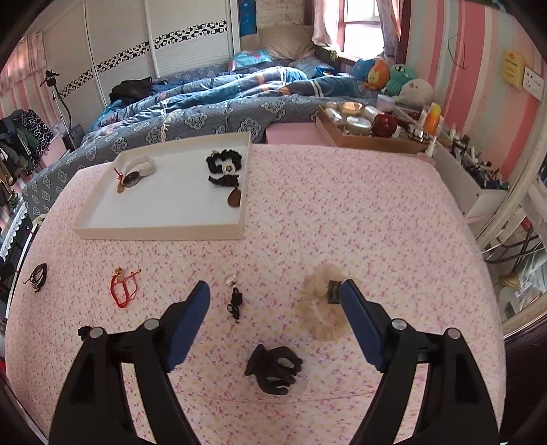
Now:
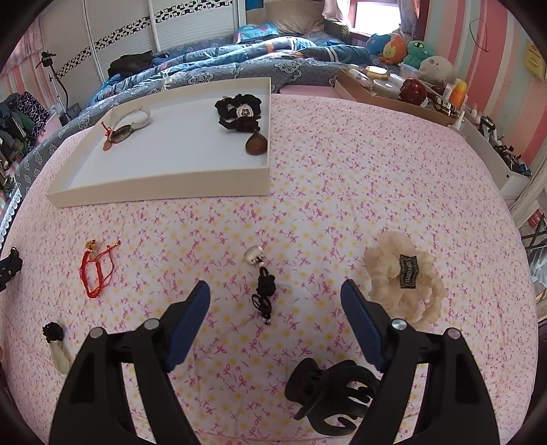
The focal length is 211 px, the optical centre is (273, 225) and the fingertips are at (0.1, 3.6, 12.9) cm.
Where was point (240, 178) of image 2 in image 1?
[221, 229]
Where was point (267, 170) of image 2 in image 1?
[240, 224]
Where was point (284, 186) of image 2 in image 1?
[253, 232]
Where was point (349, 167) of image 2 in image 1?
[304, 213]
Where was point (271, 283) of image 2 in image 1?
[240, 298]
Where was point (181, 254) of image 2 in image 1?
[184, 279]
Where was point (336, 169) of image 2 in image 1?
[293, 216]
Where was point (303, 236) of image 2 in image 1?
[262, 267]
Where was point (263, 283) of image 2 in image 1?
[235, 297]
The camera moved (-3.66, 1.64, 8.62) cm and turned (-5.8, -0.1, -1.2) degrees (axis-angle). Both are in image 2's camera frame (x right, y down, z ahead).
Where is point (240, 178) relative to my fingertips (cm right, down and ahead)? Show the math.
Match in image 1: (221, 229)
Lens distortion: small
Corrected for the turn = (221, 229) rotated by (5.8, 0.1, 1.2) degrees = (221, 207)
Disparity in y = 207 - 178 = 29 px
Pixels from centre = 207 - 225 = -18 px
Depth = (focal length × move down - pixels from centre × move ahead) / disparity = (211 × 1.64 - (-18) × 8.62) / 29 = (346.04 - (-155.16)) / 29 = 501.2 / 29 = 17.3 cm
Right of the camera = (x - centre x) × depth / focal length = (240 - 273) × 17.3 / 211 = -2.7 cm
Down from the camera = (y - centre y) × depth / focal length = (178 - 225) × 17.3 / 211 = -3.9 cm
From the fingertips = (right, down, depth) - fingertips = (-2.7, -3.9, 17.3) - (0.1, 3.6, 12.9) = (-2.8, -7.5, 4.4) cm
Would the fingertips close on that exact spot? no
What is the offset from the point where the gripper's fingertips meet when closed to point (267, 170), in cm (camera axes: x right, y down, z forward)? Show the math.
Match in image 1: (240, 224)
Lens distortion: small
Corrected for the turn = (240, 224) rotated by (5.8, 0.1, 1.2) degrees = (240, 202)
Disparity in y = 202 - 170 = 32 px
Pixels from centre = 202 - 225 = -23 px
Depth = (focal length × move down - pixels from centre × move ahead) / disparity = (211 × 1.64 - (-23) × 8.62) / 32 = (346.04 - (-198.26)) / 32 = 544.3 / 32 = 17.0 cm
Right of the camera = (x - centre x) × depth / focal length = (267 - 273) × 17.0 / 211 = -0.5 cm
Down from the camera = (y - centre y) × depth / focal length = (170 - 225) × 17.0 / 211 = -4.4 cm
From the fingertips = (right, down, depth) - fingertips = (-0.5, -4.4, 17.0) - (0.1, 3.6, 12.9) = (-0.6, -8.0, 4.1) cm
Would the fingertips close on that exact spot? no
